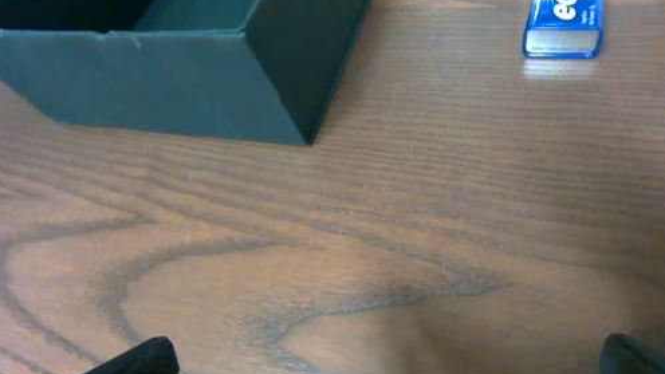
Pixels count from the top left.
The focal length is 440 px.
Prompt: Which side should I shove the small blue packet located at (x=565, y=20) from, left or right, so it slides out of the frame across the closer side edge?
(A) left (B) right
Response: A

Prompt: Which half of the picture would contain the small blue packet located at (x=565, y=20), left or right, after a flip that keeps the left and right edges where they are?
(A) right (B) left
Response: A

